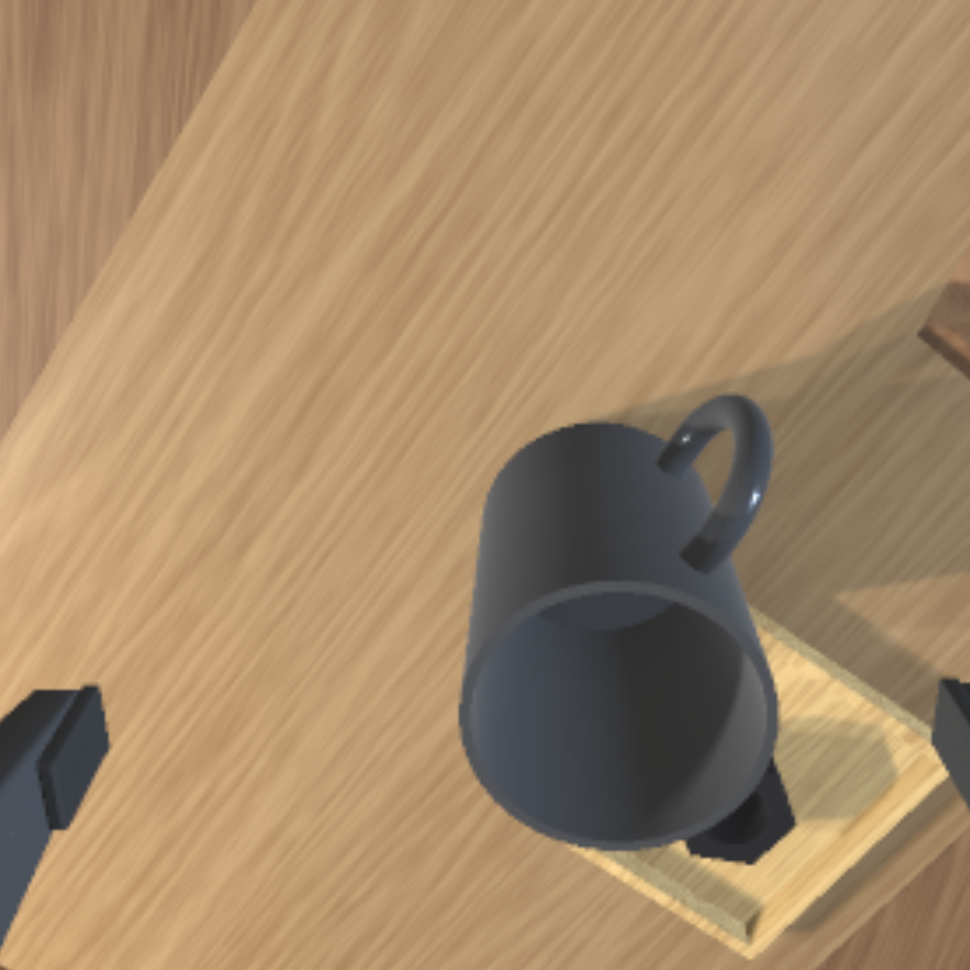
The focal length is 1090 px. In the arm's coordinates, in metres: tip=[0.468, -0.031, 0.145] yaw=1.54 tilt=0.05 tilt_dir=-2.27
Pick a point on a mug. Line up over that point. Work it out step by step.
Mug: at (621, 670)
Going straight down, the gripper lands at: (531, 294)
Offset right in the image ≈ 0.028 m
Offset up in the image ≈ -0.118 m
Image right, in the arm's axes = (cos(yaw), sin(yaw)) = (cos(1.54), sin(1.54)) = (0.031, 1.000)
Image up, in the arm's axes = (-sin(yaw), cos(yaw)) = (-1.000, 0.031)
Move = offset right × image right + offset up × image up = 0.028 × (0.031, 1.000) + (-0.118) × (-1.000, 0.031) = (0.119, 0.024) m
New position = tip + move = (0.468, -0.031) + (0.119, 0.024) = (0.587, -0.007) m
Length of the move = √(0.119² + 0.024²) = 0.121 m
Lined up before the move (within 0.02 m)? 0.121 ≥ 0.02, so no
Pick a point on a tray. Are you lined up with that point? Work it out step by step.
Tray: at (835, 793)
Going straight down, the gripper lands at: (531, 294)
Offset right in the image ≈ 0.108 m
Offset up in the image ≈ -0.186 m
Image right, in the arm's axes = (cos(yaw), sin(yaw)) = (cos(1.54), sin(1.54)) = (0.031, 1.000)
Image up, in the arm's axes = (-sin(yaw), cos(yaw)) = (-1.000, 0.031)
Move = offset right × image right + offset up × image up = 0.108 × (0.031, 1.000) + (-0.186) × (-1.000, 0.031) = (0.189, 0.102) m
New position = tip + move = (0.468, -0.031) + (0.189, 0.102) = (0.657, 0.071) m
Length of the move = √(0.189² + 0.102²) = 0.215 m
Lined up (within 0.02 m)? 0.215 ≥ 0.02, so no
